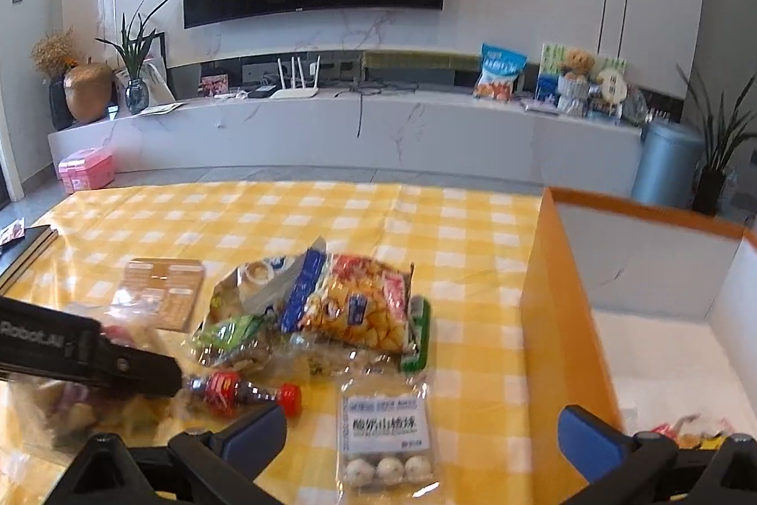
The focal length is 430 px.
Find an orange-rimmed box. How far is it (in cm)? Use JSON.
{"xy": [655, 314], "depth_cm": 37.8}
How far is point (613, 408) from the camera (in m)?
0.150
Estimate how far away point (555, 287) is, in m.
0.261
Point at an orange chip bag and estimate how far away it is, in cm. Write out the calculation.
Pixel: (356, 304)
Endpoints: (315, 287), (407, 315)
Size in the image = √((407 - 315)² + (315 - 287)²) = 96 px
Real size ≈ 6.8 cm
Distance from the camera = focal length · real size / size in the image = 430 · 6.8 / 96 = 30.5 cm
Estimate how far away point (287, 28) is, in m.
1.557
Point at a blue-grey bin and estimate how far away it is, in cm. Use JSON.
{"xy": [674, 147], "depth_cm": 132.4}
